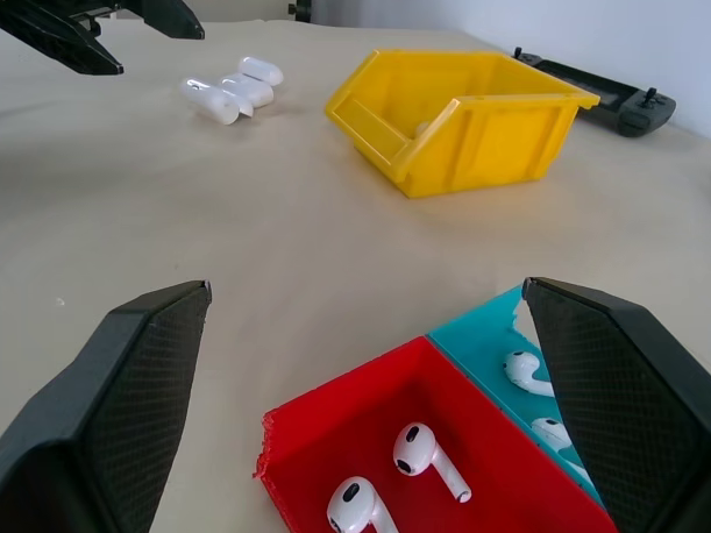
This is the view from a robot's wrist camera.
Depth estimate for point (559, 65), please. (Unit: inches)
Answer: 25.5 in
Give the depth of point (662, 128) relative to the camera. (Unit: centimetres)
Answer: 61.8 cm
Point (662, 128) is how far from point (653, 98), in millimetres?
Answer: 75 mm
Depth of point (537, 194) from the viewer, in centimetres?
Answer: 38.8 cm
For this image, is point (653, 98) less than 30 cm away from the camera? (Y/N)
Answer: N
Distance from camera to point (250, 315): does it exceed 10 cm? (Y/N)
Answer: Y
